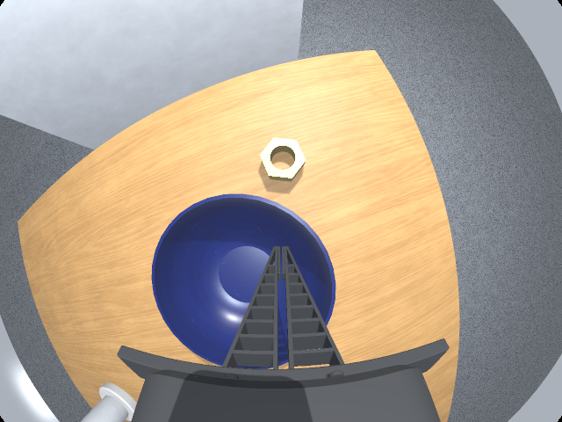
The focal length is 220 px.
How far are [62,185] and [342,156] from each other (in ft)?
1.395

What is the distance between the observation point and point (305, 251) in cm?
19.1

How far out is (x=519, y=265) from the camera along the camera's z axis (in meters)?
0.848

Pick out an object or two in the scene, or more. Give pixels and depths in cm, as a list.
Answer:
- bowl (229,267): 21.5 cm
- nut (284,148): 20.9 cm

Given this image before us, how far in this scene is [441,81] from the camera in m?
0.890

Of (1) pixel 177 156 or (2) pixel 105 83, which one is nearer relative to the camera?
(1) pixel 177 156

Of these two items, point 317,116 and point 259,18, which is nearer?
point 317,116

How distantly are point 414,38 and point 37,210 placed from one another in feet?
6.165

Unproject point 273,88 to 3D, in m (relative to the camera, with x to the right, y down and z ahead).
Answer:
(-0.009, -0.143, 0.224)

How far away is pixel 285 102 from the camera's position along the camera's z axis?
224 mm

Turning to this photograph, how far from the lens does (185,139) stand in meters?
0.223

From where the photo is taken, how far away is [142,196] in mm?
222

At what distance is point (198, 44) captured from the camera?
15.55 inches

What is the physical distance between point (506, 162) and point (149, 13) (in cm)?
190.9

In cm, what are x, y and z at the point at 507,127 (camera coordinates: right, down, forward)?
(169.3, -61.9, 87.9)

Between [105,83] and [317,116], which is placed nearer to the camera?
[317,116]

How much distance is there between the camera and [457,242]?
0.862 meters

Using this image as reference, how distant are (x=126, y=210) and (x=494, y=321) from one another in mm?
1970
